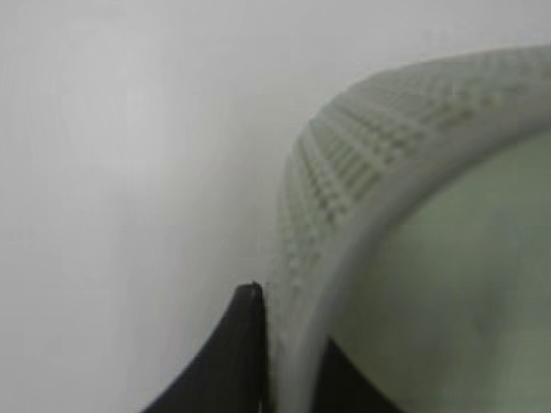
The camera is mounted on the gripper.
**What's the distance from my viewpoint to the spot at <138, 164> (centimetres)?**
Approx. 22.9 centimeters

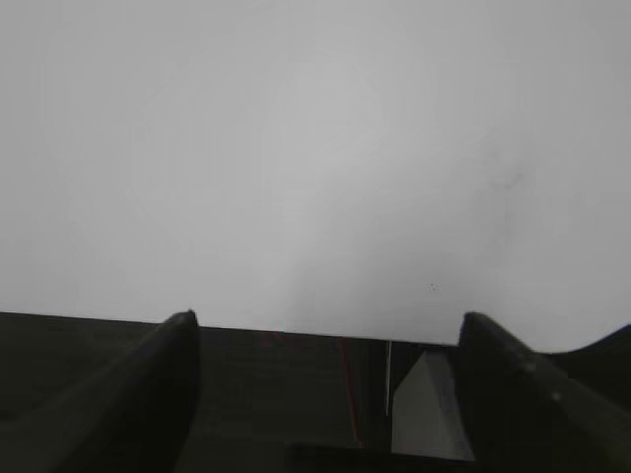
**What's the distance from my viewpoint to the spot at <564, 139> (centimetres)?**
Approx. 26.4 centimeters

